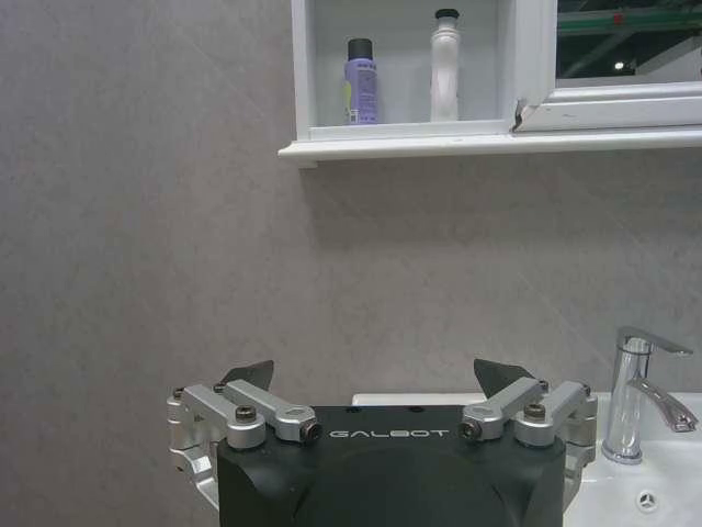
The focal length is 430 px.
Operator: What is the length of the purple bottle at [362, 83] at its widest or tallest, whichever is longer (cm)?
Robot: Around 11.2 cm
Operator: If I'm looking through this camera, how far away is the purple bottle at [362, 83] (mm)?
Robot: Around 565 mm
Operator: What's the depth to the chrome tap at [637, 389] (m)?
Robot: Around 0.559 m
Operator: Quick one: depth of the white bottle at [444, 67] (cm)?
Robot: Around 54.6 cm
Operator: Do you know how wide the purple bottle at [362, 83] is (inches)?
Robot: Around 1.6 in
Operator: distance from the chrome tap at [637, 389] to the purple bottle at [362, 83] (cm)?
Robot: Around 53.9 cm
